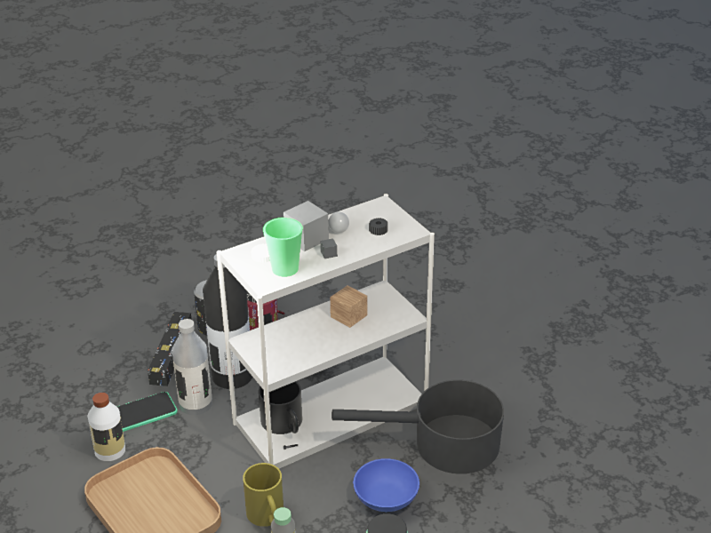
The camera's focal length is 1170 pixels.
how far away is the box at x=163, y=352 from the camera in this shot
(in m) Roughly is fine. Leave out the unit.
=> 2.5
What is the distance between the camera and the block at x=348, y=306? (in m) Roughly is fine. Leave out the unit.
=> 2.3
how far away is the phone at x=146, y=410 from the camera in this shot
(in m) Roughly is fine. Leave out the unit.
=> 2.4
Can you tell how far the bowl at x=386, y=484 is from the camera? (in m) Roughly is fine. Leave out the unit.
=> 2.2
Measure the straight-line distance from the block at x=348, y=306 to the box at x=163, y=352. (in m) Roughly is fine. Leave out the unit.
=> 0.5
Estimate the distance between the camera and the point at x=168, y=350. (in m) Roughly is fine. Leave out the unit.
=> 2.5
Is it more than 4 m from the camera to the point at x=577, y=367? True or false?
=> False
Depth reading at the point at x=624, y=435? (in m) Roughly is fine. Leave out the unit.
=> 2.4
